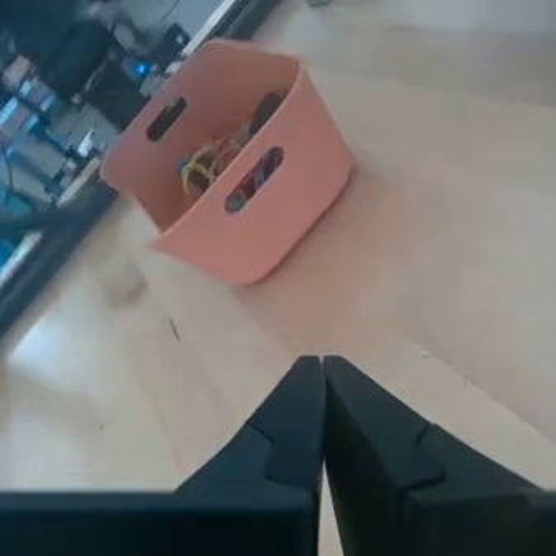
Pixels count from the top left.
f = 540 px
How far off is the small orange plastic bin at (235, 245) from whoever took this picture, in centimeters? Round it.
It's about 32 centimeters away.
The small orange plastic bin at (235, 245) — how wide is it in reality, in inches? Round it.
I'd put it at 5 inches.
